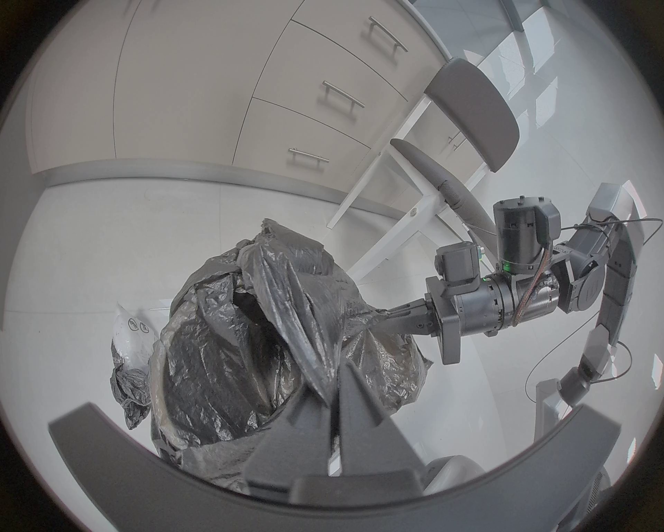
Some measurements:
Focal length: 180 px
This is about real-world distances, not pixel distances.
**Calculate the distance from the point at (439, 203) to the point at (426, 123).**
about 23.4 inches

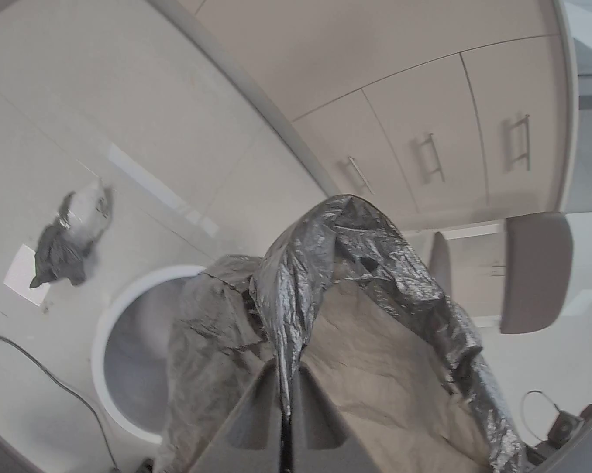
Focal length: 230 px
**Calculate the distance from the point at (206, 197) to the point at (207, 106).**
about 9.9 inches

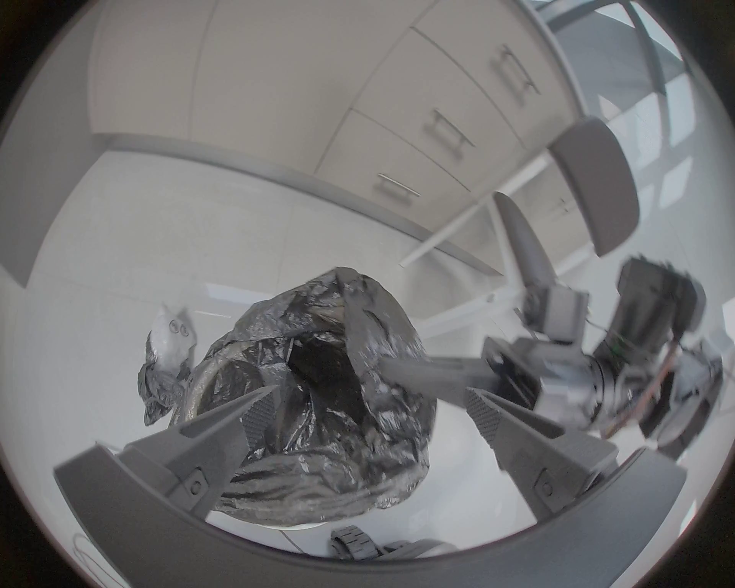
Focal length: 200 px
**Calculate the distance from the point at (435, 186) to the point at (325, 211).**
about 14.3 inches

